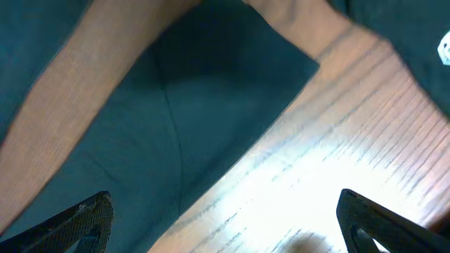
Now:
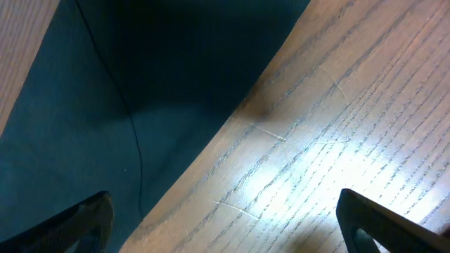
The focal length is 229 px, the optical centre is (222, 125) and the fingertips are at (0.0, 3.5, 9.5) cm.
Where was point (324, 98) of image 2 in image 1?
[323, 138]
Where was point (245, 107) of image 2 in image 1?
[266, 138]
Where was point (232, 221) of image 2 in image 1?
[247, 225]
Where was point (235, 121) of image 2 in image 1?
[258, 149]
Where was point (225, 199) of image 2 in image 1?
[244, 207]
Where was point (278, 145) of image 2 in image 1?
[287, 168]
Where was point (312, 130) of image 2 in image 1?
[313, 159]
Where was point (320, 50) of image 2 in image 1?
[322, 104]
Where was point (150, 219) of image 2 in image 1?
[183, 218]
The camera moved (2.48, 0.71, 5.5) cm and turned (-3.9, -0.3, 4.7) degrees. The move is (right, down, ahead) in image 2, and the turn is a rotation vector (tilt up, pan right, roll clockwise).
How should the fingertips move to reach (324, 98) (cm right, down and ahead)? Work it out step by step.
Match in image 1: (323, 138)
Lens distortion: small
With the camera's turn undone = (323, 138) rotated by (3.9, 0.3, -4.7) degrees = (324, 114)
Parallax in y = 114 − 98 = 16 px
Pixels from centre = 114 − 125 = -11 px
Depth = (focal length × move down − pixels from centre × move ahead) / parallax = (229 × 0.71 − (-11) × 5.5) / 16 = (162.59 − (-60.5)) / 16 = 223.09 / 16 = 13.9 cm
Right of the camera = (x − centre x) × depth / focal length = (324 − 222) × 13.9 / 229 = 6.2 cm
Down from the camera = (y − centre y) × depth / focal length = (98 − 125) × 13.9 / 229 = -1.6 cm
Offset = (right, down, depth) − fingertips = (6.2, -1.6, 13.9) − (0.0, 3.5, 9.5) = (6.2, -5.1, 4.4) cm
Between the fingers? no
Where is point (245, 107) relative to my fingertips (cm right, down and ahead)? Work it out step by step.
Match in image 1: (266, 138)
Lens distortion: small
With the camera's turn undone = (266, 138) rotated by (3.9, 0.3, -4.7) degrees = (267, 119)
Parallax in x = 267 − 245 = 22 px
Pixels from centre = 267 − 222 = 45 px
Depth = (focal length × move right − pixels from centre × move ahead) / parallax = (229 × 2.48 − 45 × 5.5) / 22 = (567.92 − 247.5) / 22 = 320.42 / 22 = 14.6 cm
Right of the camera = (x − centre x) × depth / focal length = (245 − 222) × 14.6 / 229 = 1.5 cm
Down from the camera = (y − centre y) × depth / focal length = (107 − 125) × 14.6 / 229 = -1.1 cm
Offset = (right, down, depth) − fingertips = (1.5, -1.1, 14.6) − (0.0, 3.5, 9.5) = (1.5, -4.6, 5.1) cm
Between the fingers? no
